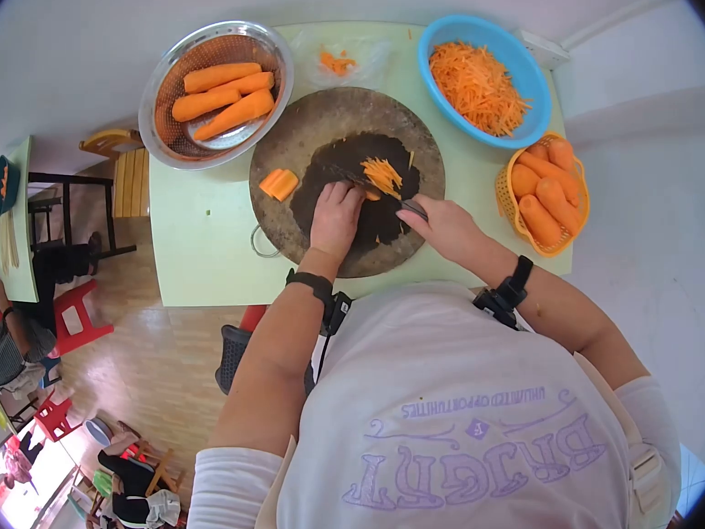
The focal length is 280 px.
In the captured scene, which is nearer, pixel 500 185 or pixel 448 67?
pixel 448 67

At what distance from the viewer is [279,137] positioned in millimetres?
436

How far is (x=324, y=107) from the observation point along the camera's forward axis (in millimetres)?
432

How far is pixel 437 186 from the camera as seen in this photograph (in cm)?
47.0

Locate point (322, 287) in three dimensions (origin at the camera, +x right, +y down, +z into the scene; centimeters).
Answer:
(-4.2, 3.3, 39.5)

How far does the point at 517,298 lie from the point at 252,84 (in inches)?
21.90

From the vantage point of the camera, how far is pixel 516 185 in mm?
422

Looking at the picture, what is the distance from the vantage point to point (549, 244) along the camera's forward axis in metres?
0.474

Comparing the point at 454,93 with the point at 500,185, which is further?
the point at 500,185

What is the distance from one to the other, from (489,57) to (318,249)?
1.774ft

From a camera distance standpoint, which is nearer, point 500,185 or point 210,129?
point 210,129

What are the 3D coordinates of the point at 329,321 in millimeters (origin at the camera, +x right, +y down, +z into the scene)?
(-33, 85, 407)

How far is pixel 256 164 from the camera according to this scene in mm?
442

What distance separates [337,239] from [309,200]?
0.098 m

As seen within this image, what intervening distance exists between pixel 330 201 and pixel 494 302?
28.3 cm

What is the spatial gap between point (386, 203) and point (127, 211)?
108.4cm

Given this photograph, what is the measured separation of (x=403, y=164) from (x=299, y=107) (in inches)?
8.27

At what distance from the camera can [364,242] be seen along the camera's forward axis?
1.591 ft

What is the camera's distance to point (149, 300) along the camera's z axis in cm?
120.1

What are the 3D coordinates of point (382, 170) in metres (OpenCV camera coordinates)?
(0.052, -0.159, 0.457)

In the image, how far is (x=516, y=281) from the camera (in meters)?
0.309
